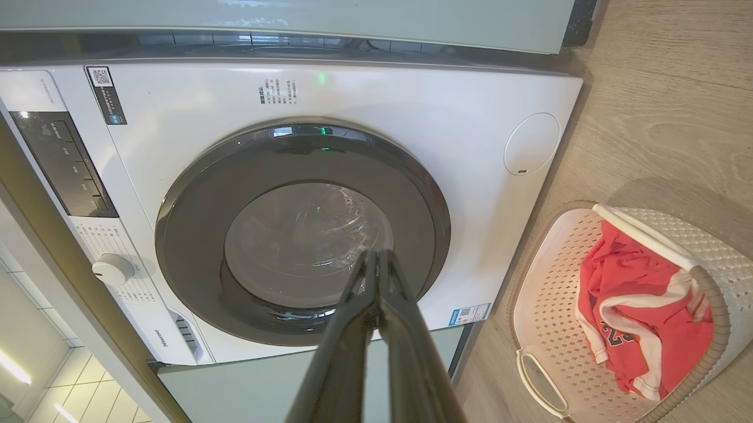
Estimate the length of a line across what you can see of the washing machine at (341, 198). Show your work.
Actual size ≈ 80.6 cm
Endpoints: (61, 214), (540, 187)
Apparent size = √((540 − 61)² + (214 − 187)²) = 480 px
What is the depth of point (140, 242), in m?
0.47
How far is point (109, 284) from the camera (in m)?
0.49
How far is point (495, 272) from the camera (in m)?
0.63
